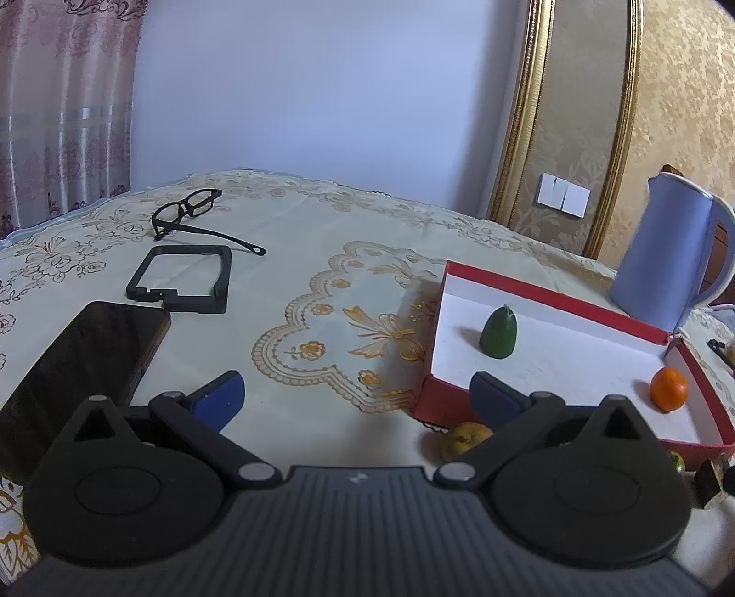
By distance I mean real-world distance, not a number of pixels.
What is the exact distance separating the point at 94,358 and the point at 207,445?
0.16 metres

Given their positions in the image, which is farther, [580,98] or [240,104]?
[240,104]

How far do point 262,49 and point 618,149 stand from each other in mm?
1100

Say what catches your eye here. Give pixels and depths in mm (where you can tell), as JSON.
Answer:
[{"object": "blue kettle", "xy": [666, 248]}, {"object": "red box", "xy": [547, 294], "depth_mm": 317}, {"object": "phone", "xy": [78, 368], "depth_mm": 153}, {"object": "yellowish fruit", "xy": [464, 439], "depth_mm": 155}]

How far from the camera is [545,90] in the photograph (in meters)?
0.71

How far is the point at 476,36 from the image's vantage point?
0.74 m

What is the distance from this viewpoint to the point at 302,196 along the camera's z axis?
58.3 cm

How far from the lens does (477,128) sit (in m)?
0.87

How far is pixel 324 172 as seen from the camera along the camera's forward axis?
3.151ft

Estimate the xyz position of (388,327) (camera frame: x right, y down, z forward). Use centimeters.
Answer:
(2.4, 2.9, 27.2)

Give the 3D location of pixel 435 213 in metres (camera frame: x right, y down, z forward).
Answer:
(0.149, -0.150, 0.642)

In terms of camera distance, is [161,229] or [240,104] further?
[240,104]

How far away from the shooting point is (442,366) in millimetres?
239

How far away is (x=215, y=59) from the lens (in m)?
0.81

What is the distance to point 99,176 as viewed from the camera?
2.918 ft

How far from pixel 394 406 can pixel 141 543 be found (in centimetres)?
17.6

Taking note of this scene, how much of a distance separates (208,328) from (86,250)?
0.716 ft

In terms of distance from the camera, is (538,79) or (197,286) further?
(538,79)
